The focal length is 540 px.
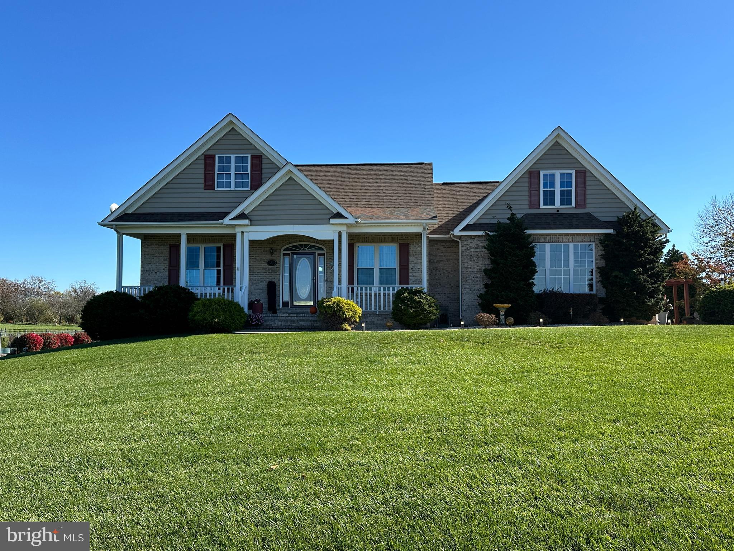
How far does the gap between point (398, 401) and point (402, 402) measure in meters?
0.07

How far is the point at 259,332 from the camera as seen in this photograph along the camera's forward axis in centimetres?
1623

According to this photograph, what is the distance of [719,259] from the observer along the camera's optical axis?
2723 cm

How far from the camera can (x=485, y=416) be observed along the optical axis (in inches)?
267

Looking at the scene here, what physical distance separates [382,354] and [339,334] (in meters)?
3.44

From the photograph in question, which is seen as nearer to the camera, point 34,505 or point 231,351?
point 34,505

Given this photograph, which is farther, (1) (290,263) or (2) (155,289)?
(1) (290,263)

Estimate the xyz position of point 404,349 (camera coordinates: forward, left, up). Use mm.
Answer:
(11164, -773, -1536)

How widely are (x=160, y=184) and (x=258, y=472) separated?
690 inches

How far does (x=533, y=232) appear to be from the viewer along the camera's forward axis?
19.5 m

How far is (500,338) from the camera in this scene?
1200cm

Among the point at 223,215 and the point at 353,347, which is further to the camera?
the point at 223,215

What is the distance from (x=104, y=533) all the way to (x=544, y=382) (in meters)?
6.15

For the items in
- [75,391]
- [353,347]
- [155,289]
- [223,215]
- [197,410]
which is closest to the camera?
[197,410]

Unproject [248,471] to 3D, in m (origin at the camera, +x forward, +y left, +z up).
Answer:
(5.55, 1.21, -2.02)

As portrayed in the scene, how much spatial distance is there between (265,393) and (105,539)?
402 cm

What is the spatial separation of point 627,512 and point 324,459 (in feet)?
9.48

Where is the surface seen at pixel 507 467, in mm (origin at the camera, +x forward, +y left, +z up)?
(5324, -1385, -1894)

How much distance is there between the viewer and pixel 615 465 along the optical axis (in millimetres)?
5293

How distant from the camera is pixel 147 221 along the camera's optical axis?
19719mm

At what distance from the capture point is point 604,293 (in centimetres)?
1948

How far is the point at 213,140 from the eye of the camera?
20.9 metres

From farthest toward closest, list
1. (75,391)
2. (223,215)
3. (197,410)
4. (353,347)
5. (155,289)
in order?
(223,215)
(155,289)
(353,347)
(75,391)
(197,410)
